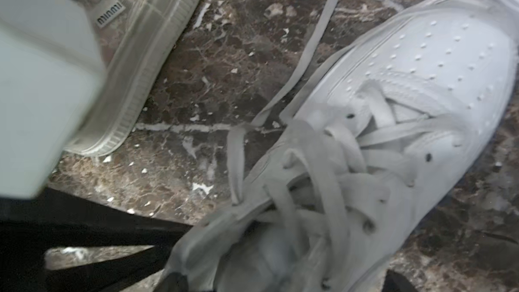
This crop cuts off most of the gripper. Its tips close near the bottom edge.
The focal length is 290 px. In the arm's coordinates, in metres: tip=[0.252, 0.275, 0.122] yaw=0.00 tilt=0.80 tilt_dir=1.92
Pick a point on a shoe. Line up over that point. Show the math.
Shoe: at (386, 123)
Spot straight below the gripper: (291, 280)
Error right in the image ≈ 0.037 m
Error up in the image ≈ 0.058 m
Image right, in the arm's axes = (cos(yaw), sin(yaw)) = (cos(0.00), sin(0.00)) = (1.000, 0.000)
Image up, in the arm's axes = (-sin(yaw), cos(yaw)) = (0.000, 1.000)
Move = error right × image right + error up × image up = 0.037 × (1.000, 0.000) + 0.058 × (0.000, 1.000) = (0.037, 0.058) m
New position = tip + move = (0.252, 0.275) + (0.037, 0.058) = (0.289, 0.333) m
Length of the move = √(0.037² + 0.058²) = 0.069 m
Lined up before moving (within 0.02 m)? 0.069 ≥ 0.02, so no
